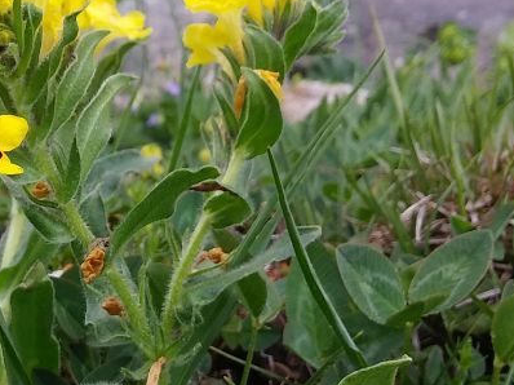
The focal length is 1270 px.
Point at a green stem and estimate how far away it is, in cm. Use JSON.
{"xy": [311, 273], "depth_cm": 34.2}
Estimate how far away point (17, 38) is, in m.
0.312
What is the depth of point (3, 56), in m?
0.312
